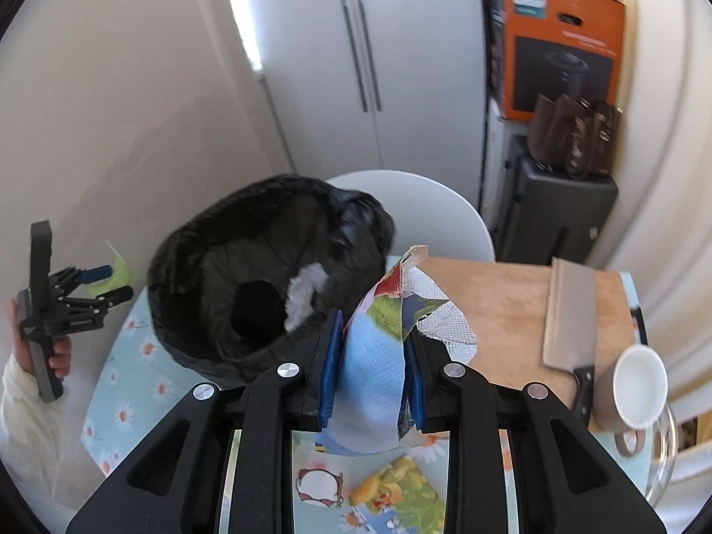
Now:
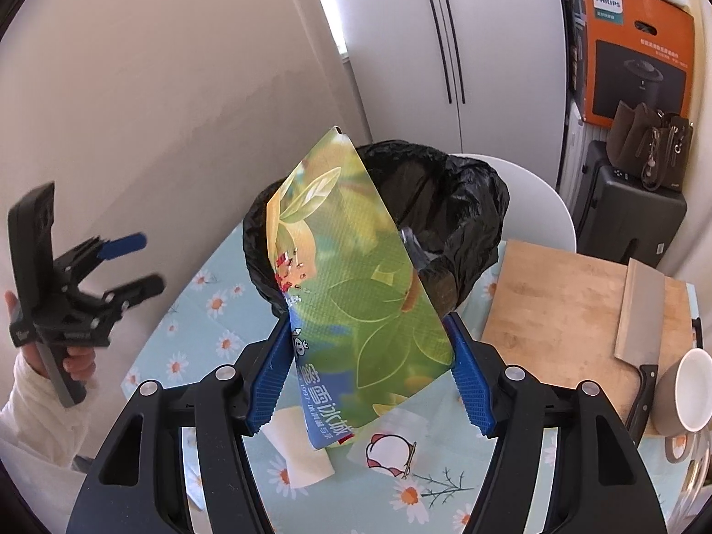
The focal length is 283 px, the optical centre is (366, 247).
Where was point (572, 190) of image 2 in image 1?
[496, 185]
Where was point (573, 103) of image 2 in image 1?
[493, 100]
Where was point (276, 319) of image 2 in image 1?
hidden
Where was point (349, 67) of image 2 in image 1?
[264, 83]
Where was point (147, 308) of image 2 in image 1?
[90, 358]
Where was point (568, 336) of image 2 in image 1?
[488, 350]
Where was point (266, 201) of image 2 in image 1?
[166, 253]
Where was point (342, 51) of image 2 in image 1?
[257, 67]
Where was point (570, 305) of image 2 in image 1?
[488, 318]
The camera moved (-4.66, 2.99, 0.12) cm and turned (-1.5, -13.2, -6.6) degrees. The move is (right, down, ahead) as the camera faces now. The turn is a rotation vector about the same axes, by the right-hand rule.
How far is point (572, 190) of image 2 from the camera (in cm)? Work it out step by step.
Same point in image 1: (496, 185)
Lens distortion: too large to triangulate
Depth ≈ 92.6 cm
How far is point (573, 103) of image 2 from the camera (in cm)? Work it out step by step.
Same point in image 1: (493, 100)
Lens distortion: too large to triangulate
Depth ≈ 77.8 cm
